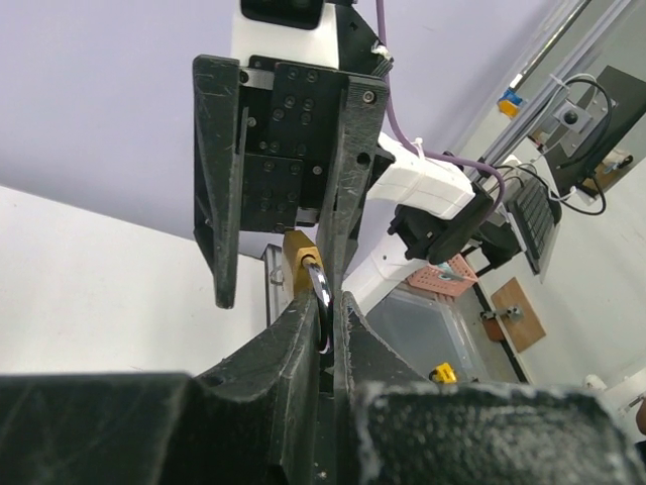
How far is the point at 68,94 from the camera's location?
2.385ft

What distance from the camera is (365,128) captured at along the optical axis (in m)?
0.225

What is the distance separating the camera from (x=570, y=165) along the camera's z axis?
0.746 metres

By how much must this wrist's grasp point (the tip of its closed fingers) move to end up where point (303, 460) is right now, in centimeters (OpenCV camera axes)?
(-0.6, 2.2, -6.9)

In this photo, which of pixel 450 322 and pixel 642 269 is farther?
pixel 642 269

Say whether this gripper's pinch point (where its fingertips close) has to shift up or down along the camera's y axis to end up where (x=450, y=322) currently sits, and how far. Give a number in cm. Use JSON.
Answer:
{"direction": "down", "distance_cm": 19.7}

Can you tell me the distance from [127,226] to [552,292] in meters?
2.484

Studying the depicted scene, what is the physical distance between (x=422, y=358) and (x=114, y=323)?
653mm

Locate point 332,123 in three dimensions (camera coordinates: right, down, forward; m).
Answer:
(0.006, -0.065, 0.241)

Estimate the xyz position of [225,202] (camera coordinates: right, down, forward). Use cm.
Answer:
(-4.5, -1.9, 20.7)

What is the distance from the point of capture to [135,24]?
67.4 centimetres

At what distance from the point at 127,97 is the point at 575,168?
0.769 metres

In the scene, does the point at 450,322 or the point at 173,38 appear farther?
the point at 450,322

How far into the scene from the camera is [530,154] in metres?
0.849

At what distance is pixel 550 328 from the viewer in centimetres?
251.7

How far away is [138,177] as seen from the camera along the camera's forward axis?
0.848 m

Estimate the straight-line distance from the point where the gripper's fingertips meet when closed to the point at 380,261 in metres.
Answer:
0.479

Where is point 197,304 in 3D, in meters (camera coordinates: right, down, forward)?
(-0.224, 0.111, 0.794)

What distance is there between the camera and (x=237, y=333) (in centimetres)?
79.1

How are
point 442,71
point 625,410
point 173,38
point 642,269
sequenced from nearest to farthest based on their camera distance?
point 173,38, point 442,71, point 625,410, point 642,269

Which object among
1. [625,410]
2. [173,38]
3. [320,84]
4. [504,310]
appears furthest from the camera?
[504,310]

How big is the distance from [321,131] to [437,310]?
1.013 m

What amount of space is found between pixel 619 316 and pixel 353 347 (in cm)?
262.7

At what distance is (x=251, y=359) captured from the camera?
0.282ft

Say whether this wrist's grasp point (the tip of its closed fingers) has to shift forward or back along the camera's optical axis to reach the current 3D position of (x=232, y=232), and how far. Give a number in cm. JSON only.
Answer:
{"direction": "forward", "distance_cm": 5.6}

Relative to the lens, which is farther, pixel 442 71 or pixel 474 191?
pixel 442 71

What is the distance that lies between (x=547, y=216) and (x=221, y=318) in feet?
2.491
